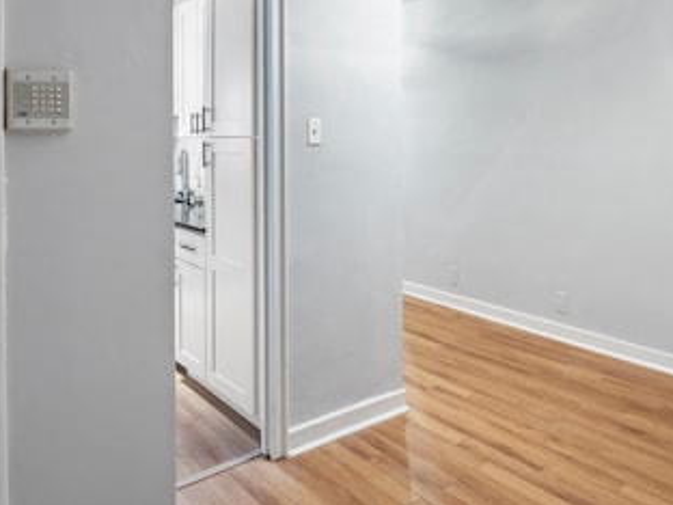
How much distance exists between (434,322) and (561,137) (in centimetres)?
162

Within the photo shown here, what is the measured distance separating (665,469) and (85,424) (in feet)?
7.81

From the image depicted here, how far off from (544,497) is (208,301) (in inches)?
69.2

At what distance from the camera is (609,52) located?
366cm

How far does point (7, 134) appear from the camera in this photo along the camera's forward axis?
1.06 m

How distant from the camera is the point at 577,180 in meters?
3.95

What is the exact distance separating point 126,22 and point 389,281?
206 centimetres

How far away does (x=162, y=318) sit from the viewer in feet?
4.33

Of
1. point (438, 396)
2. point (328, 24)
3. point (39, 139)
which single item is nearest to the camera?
point (39, 139)

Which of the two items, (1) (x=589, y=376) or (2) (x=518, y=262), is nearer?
(1) (x=589, y=376)

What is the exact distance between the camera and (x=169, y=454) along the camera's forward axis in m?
1.39

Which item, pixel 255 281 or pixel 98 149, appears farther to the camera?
pixel 255 281

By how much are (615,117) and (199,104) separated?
8.43 feet

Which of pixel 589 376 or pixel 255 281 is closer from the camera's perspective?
pixel 255 281

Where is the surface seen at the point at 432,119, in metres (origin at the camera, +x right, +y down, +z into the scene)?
(0.79, -1.13, 4.82)

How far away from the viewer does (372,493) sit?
241 centimetres

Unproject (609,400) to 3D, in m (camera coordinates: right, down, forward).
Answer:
(1.42, 0.75, 3.28)

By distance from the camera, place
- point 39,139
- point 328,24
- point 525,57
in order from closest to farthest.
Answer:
1. point 39,139
2. point 328,24
3. point 525,57

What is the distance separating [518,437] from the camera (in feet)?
9.36

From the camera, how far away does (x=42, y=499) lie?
1.21 meters

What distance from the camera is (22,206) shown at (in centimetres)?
110

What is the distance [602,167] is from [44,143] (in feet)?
11.6

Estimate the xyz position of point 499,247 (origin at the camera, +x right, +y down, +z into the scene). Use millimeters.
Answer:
(1201, -68, 4468)
